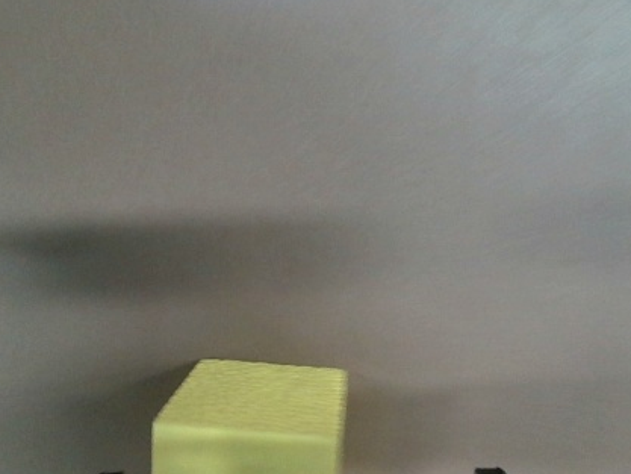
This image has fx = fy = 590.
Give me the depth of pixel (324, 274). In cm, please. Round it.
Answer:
23 centimeters
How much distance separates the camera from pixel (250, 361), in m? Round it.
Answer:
0.24 meters
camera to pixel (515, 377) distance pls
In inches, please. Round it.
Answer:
9 inches
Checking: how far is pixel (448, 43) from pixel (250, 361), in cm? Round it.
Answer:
14 centimeters
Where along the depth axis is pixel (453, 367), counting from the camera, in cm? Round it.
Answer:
23 centimeters
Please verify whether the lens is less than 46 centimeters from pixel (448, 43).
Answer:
yes
